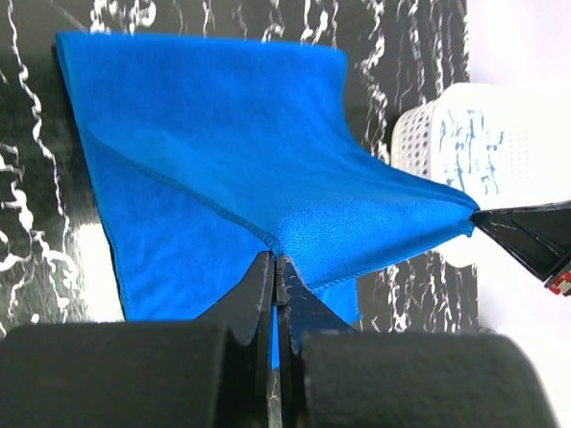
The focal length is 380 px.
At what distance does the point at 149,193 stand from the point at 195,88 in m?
0.106

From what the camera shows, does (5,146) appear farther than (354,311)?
No

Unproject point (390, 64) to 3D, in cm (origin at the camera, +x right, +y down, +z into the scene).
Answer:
(14.8, -21.0, 52.8)

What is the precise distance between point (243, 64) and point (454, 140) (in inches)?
13.83

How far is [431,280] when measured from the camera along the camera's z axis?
24.41 inches

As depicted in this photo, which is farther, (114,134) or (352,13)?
(352,13)

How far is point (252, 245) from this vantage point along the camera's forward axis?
393 mm

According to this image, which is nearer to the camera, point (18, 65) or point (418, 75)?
point (18, 65)

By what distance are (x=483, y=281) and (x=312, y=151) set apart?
0.528 metres

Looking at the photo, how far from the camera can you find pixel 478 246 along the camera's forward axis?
554 millimetres

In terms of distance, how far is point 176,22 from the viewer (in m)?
0.337

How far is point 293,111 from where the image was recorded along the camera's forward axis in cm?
41.3

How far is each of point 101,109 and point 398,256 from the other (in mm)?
255

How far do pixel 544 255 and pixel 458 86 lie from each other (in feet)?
0.845

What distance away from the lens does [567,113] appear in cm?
63.1

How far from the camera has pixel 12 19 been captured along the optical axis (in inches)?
10.39

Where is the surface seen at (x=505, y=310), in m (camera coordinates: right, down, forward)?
(0.449, 0.197, 0.765)

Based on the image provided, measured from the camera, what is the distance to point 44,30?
10.86 inches

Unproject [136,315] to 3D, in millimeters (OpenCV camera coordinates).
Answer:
(-130, 89, 325)

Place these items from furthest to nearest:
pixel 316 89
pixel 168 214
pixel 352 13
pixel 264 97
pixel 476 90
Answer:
pixel 476 90, pixel 352 13, pixel 316 89, pixel 264 97, pixel 168 214

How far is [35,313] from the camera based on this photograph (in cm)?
28.1

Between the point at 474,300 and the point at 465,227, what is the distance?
44.3 centimetres

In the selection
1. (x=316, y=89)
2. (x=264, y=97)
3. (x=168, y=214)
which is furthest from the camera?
(x=316, y=89)
